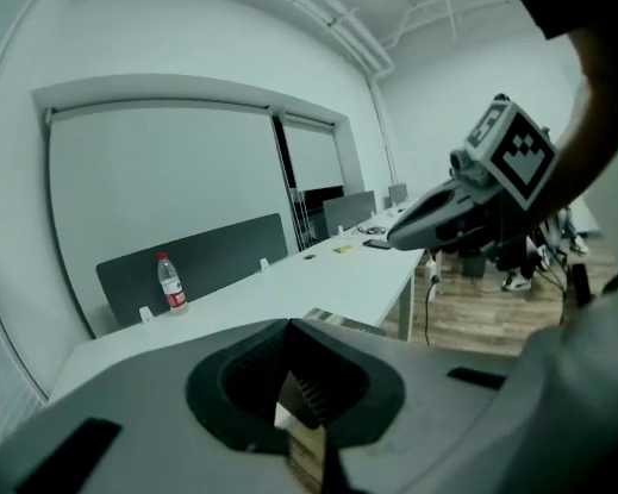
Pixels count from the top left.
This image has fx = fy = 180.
the spot at pixel (318, 275) range from camera (centimeters):
69.6
depth excess of the spot at pixel (430, 142) over the spot at pixel (235, 143) (centimeters):
119.8
true distance the spot at pixel (318, 275) to the spot at pixel (154, 127) (centimeters):
103.4
additional distance the spot at pixel (361, 91) beyond the spot at pixel (245, 175) (centimeters):
95.8
depth at the spot at pixel (325, 82) (centimeters):
129.8
distance between the spot at pixel (235, 143) and the spot at pixel (361, 91) (centimeters):
218.4
range to the spot at pixel (154, 127) (centimeters):
55.2
